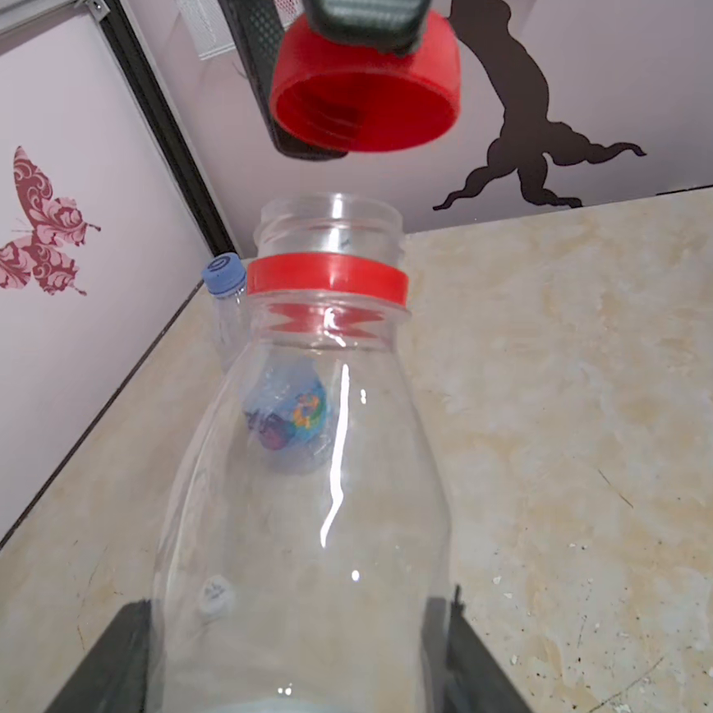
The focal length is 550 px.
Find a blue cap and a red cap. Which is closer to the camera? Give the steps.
Blue cap: pixel (227, 272), depth ≈ 41.4 cm
Red cap: pixel (352, 98), depth ≈ 8.8 cm
Compare the depths: 8.8 < 41.4
Closer to the camera: red cap
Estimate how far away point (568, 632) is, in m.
0.321
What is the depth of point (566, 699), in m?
0.297
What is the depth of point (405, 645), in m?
0.077
